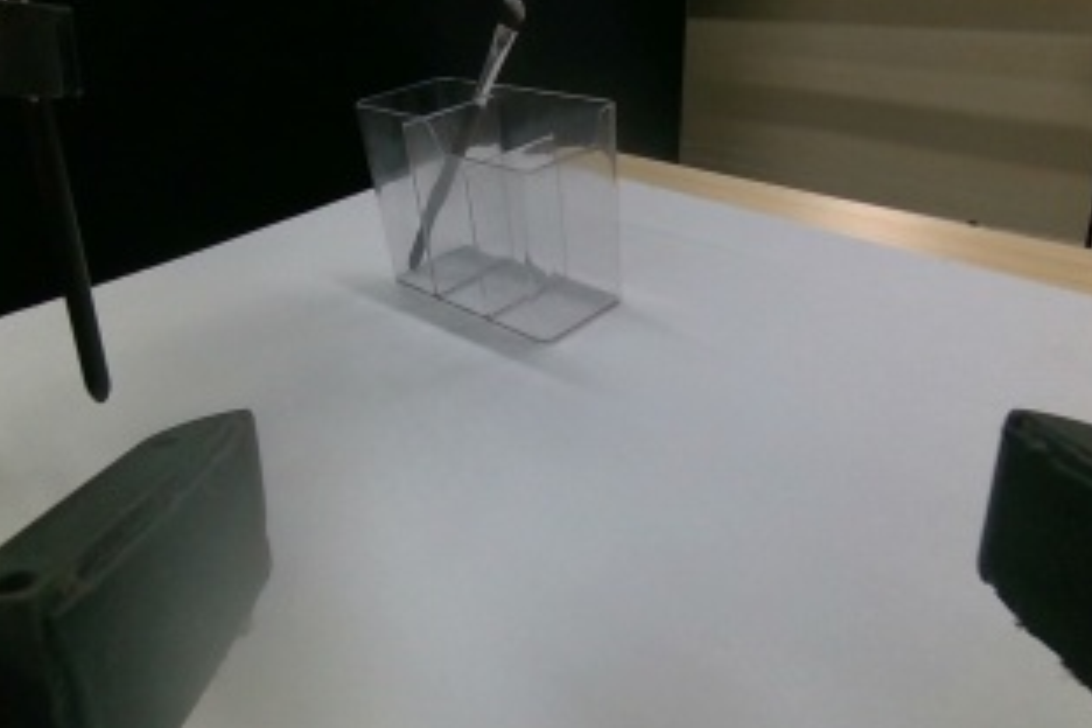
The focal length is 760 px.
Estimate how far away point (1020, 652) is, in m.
0.205
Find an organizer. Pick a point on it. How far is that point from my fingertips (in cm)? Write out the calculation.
Where the fingertips would meet: at (615, 432), depth ≈ 11.2 cm
Organizer: at (516, 194), depth ≈ 32.5 cm
Forward = object depth − fingertip depth = 32.5 − 11.2 = 21.3 cm
Right of the fingertips ≈ -2.6 cm
Down from the fingertips ≈ -8.9 cm
Straight-line distance = √(forward² + right² + down²) = √(21.3² + (-2.6)² + (-8.9)²) = 23.2 cm
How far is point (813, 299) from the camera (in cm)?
37.7
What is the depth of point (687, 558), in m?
0.245
